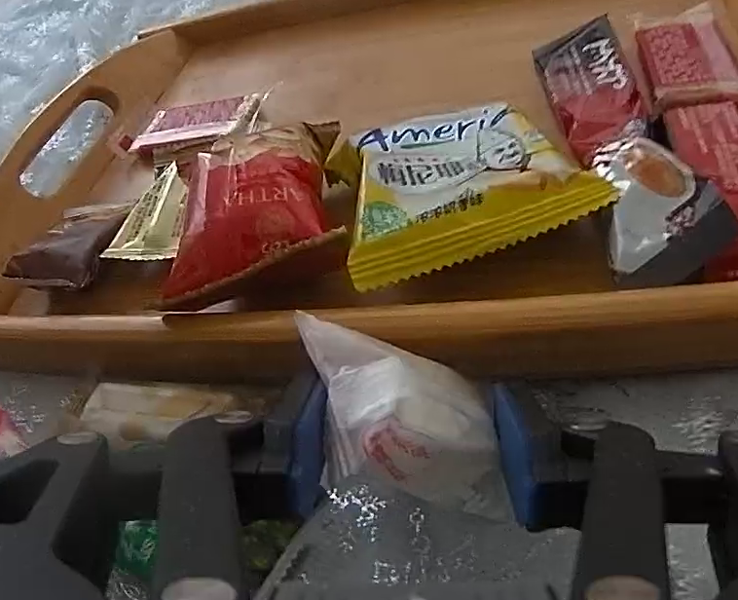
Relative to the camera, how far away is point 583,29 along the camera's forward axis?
27.1cm

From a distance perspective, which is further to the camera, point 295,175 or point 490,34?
point 490,34

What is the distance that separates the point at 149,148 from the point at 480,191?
0.19 metres

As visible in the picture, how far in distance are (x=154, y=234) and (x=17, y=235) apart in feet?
0.28

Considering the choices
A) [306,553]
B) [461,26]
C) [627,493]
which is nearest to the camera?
[627,493]

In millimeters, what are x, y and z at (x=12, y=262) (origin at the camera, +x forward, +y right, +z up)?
(263, -141, 12)

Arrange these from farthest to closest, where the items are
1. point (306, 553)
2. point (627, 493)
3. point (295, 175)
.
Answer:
point (295, 175)
point (306, 553)
point (627, 493)

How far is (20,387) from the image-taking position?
24.9 cm

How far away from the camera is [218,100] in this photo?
337mm

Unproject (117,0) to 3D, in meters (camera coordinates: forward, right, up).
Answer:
(0.564, -0.222, 0.252)

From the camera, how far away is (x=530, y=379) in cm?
18.5

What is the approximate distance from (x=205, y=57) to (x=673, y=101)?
27.8 centimetres

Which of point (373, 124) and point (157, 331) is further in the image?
point (373, 124)

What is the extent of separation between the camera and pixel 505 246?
0.693ft

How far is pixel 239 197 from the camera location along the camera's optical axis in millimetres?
215

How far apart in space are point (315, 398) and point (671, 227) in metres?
0.10

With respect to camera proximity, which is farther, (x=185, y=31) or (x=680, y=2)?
(x=185, y=31)

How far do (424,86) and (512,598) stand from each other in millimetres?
268

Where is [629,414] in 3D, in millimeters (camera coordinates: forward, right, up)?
(170, 63, -29)

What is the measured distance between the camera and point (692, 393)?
0.17m

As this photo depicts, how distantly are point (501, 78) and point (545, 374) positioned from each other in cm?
15.1

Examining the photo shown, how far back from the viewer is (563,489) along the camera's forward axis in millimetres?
91

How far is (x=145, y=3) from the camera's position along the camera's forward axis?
20.68 inches
